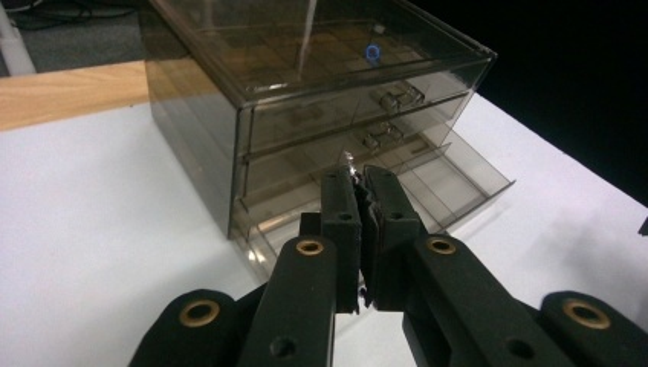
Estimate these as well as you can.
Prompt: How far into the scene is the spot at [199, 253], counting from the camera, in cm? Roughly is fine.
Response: ~21cm

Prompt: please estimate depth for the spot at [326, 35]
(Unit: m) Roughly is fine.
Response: ~0.31m

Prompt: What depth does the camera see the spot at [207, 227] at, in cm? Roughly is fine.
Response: ~22cm

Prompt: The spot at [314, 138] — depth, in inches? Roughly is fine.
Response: ~8in

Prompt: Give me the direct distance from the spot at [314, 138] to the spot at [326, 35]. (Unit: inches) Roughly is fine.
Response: ~6in

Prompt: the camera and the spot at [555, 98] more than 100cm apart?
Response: no

